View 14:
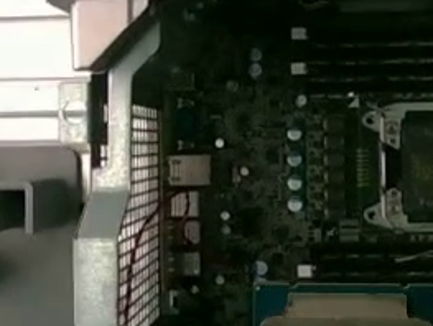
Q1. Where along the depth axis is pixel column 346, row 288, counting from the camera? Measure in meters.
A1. 0.162 metres.

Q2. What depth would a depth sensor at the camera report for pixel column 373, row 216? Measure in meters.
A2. 0.376 metres.

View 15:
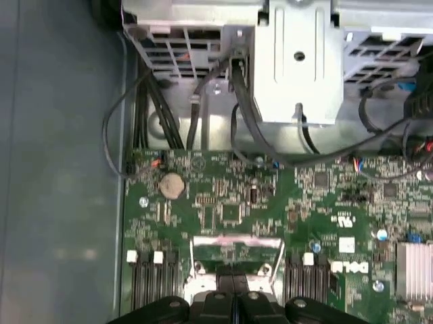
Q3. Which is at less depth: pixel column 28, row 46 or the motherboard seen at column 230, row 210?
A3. Pixel column 28, row 46.

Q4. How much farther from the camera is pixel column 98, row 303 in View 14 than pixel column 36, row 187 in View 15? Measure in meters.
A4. 0.135 metres.

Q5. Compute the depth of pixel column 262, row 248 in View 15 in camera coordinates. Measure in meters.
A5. 0.211 metres.

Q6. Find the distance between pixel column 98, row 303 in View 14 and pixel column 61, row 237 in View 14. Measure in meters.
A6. 0.185 metres.

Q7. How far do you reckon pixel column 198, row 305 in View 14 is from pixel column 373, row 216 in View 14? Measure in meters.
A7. 0.114 metres.

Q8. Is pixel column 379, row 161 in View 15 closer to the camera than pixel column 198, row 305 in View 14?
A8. Yep.

